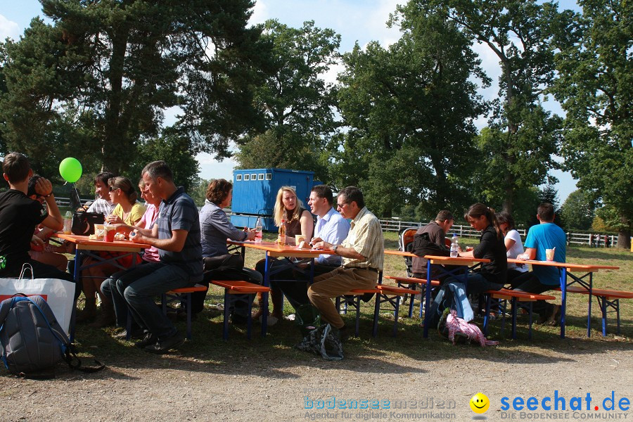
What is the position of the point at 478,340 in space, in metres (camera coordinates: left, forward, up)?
(-1.66, 5.99, -1.32)

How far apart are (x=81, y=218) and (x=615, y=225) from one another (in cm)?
3442

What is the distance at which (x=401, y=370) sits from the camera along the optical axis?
493 cm

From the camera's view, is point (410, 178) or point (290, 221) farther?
point (410, 178)

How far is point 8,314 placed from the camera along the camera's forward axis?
4.00m

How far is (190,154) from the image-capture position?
82.2 feet

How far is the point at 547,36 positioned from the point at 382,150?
10536mm

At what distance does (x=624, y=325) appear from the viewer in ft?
25.6

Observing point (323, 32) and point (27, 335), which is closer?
point (27, 335)

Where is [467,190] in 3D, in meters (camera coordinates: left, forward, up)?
(-8.23, 31.95, 1.09)

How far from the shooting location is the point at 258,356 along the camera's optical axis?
200 inches

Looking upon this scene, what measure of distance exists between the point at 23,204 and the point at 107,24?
56.6 feet

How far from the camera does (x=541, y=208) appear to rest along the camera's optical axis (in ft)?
24.0

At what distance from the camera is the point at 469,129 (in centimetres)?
3266

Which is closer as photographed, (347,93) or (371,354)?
(371,354)

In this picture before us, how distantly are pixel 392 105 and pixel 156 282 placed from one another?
2924 centimetres

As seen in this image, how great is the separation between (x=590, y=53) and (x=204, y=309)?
2762 centimetres

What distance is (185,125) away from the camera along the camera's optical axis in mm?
23625

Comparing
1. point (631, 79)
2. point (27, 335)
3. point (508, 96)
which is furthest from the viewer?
point (508, 96)

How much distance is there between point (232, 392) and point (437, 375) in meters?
1.76

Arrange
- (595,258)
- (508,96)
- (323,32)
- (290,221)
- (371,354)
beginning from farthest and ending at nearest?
(323,32), (508,96), (595,258), (290,221), (371,354)

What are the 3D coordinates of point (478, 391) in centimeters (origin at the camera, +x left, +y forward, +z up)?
(-122, 442, -136)

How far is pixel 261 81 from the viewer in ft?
74.9
